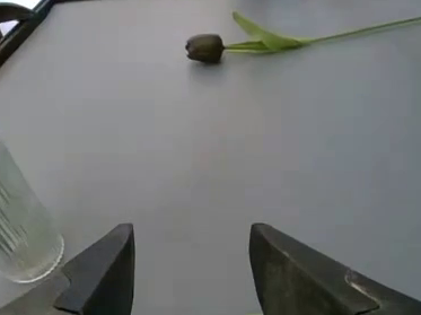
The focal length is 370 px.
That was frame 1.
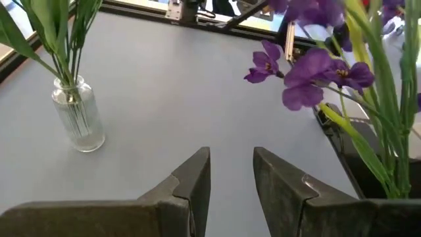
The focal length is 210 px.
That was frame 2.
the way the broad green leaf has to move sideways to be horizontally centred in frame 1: left.
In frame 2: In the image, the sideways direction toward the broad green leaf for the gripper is left.
